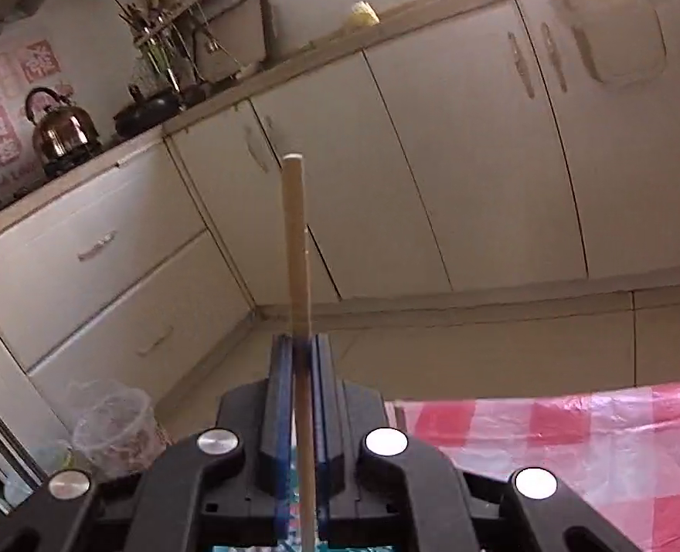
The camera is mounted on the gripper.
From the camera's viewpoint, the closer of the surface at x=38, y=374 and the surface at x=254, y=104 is the surface at x=38, y=374.
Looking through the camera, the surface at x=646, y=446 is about 0.30 meters away.
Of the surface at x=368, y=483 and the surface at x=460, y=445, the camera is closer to the surface at x=368, y=483.
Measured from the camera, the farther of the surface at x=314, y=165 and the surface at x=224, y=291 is the surface at x=224, y=291.
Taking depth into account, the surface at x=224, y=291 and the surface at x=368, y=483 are 1.62 meters apart.
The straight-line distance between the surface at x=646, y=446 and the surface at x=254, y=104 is 1.24 meters.
